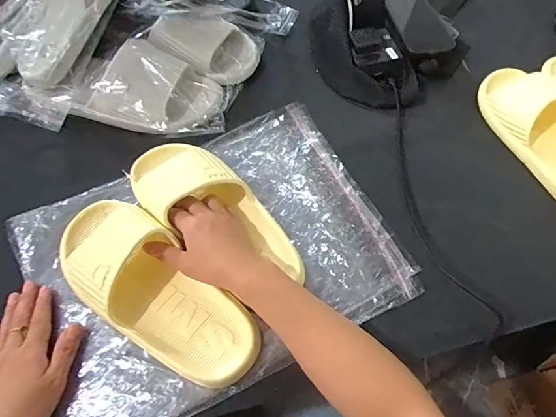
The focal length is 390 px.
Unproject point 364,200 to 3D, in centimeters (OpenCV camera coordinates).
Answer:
(10.9, -1.0, 47.7)

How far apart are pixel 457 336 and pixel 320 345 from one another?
151 mm

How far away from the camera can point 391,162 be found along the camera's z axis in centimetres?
51.0

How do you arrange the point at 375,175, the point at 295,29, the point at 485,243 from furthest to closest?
the point at 295,29, the point at 375,175, the point at 485,243

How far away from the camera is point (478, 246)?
441 millimetres

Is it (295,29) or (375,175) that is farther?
(295,29)

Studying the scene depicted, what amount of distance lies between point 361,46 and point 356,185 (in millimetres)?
237

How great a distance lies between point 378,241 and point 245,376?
205 mm

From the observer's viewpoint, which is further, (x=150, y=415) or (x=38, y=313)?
(x=38, y=313)

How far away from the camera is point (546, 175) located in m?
0.461

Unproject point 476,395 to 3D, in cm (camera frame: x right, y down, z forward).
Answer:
(56.6, 53.3, 106.1)

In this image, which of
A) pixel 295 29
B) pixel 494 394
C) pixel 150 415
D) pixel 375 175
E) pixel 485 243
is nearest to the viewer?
pixel 150 415

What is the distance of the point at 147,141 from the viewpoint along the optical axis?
562 mm

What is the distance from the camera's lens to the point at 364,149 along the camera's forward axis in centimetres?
52.9

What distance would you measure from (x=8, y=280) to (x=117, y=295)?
17.8cm

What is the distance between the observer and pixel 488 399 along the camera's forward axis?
3.407 feet

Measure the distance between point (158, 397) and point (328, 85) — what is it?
0.469 meters

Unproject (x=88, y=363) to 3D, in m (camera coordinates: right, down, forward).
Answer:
(-0.192, 0.159, 0.426)

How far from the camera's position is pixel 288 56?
2.098 feet

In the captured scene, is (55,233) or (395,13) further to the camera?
(395,13)

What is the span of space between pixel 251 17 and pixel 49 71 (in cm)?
30.8

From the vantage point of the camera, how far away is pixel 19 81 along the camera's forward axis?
61.2 cm

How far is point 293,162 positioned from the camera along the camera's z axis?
0.515 meters
